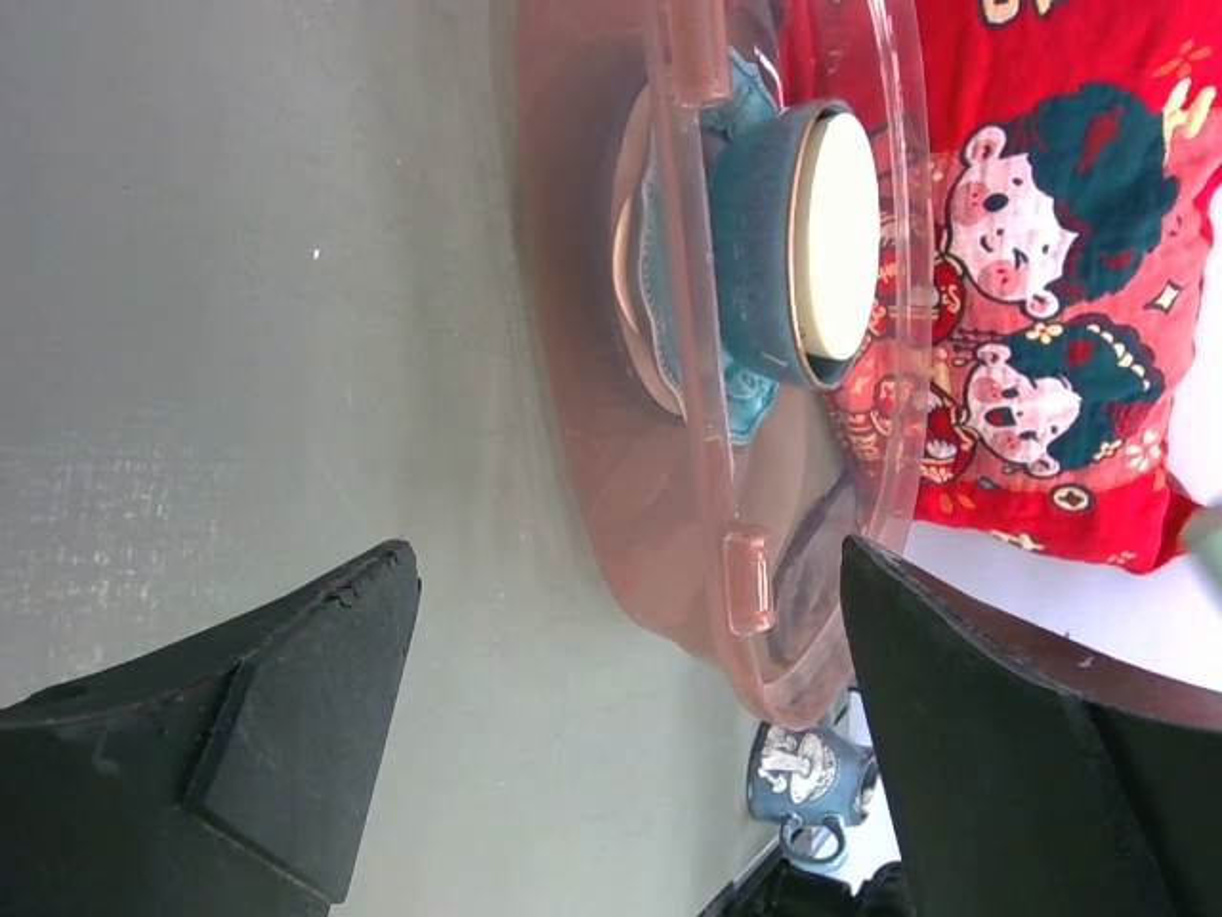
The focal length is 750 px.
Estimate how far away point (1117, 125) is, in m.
0.500
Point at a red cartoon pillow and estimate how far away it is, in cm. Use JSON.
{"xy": [1075, 123], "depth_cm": 50.3}
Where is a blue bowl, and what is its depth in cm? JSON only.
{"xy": [753, 180], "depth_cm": 32.4}
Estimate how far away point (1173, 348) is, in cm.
59.2
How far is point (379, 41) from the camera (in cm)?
25.6
